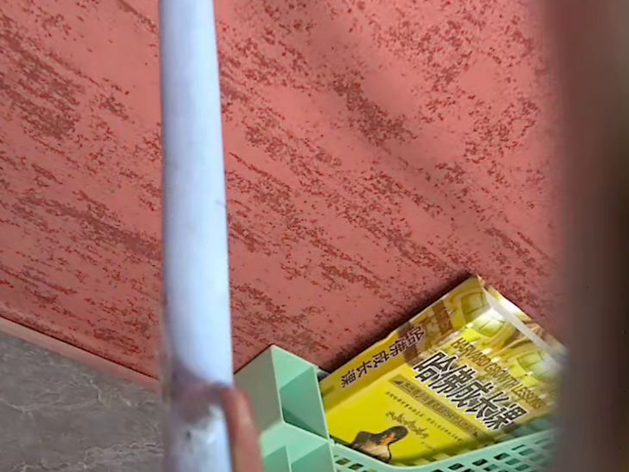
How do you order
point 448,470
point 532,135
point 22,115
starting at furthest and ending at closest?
1. point 448,470
2. point 532,135
3. point 22,115

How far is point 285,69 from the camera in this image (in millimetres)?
383

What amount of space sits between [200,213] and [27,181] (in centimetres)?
35.9

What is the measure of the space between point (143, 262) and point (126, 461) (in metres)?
0.164

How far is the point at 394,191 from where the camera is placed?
47.4 cm

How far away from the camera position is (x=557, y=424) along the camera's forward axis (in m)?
0.100

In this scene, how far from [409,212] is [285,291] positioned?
0.417 feet

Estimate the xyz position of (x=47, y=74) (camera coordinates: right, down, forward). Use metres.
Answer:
(-0.171, -0.097, 0.348)

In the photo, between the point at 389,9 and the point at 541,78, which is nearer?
the point at 389,9

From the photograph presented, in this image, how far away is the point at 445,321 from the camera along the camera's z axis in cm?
54.2

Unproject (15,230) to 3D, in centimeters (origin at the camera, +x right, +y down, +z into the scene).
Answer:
(-23.7, -0.5, 42.2)

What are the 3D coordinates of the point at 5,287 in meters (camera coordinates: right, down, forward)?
(-0.268, 0.041, 0.459)

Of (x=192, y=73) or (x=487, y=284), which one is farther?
(x=487, y=284)

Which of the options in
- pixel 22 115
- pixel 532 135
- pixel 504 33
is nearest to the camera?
pixel 22 115

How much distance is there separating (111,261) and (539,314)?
16.75 inches

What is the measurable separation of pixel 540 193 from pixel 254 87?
0.256 m

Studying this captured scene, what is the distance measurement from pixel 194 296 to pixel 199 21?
0.052 metres

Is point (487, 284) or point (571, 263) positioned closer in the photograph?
point (571, 263)

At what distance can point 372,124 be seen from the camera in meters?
0.428

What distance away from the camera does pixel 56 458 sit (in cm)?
42.2

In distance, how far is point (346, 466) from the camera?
0.603 m

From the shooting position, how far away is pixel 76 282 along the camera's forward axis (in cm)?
47.3

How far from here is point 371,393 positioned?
571 millimetres
